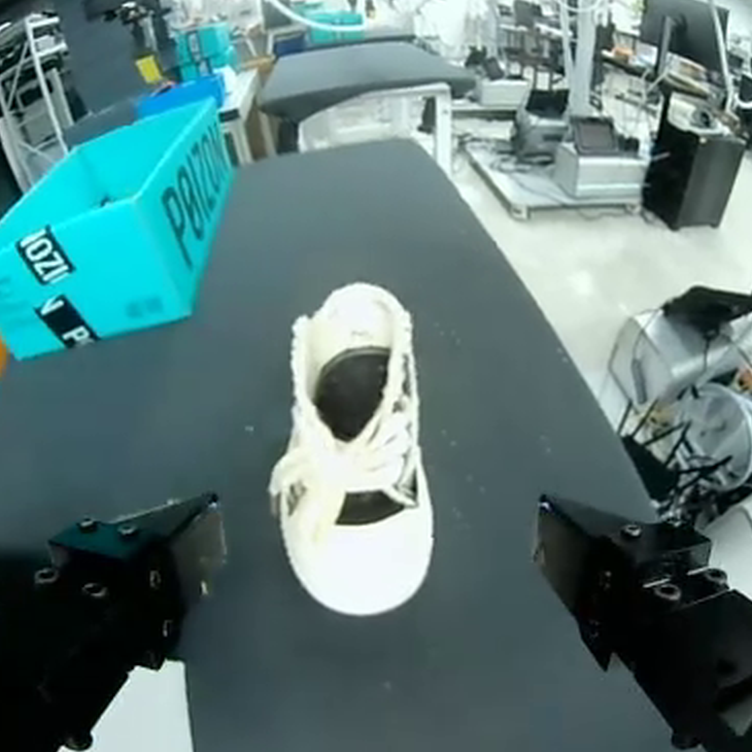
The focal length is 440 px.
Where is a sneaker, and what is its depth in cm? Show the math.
Location: (355, 466)
Opposite edges: (281, 458), (418, 443)
Apparent span = sqrt((418 - 281)^2 + (458 - 443)^2) = 138 px
Actual span ≈ 8.1 cm
Distance from the camera = focal length * actual span / apparent span = 440 * 8.1 / 138 = 25.8 cm
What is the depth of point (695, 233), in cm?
177.5
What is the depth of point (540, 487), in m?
0.295
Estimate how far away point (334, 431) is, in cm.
26.4
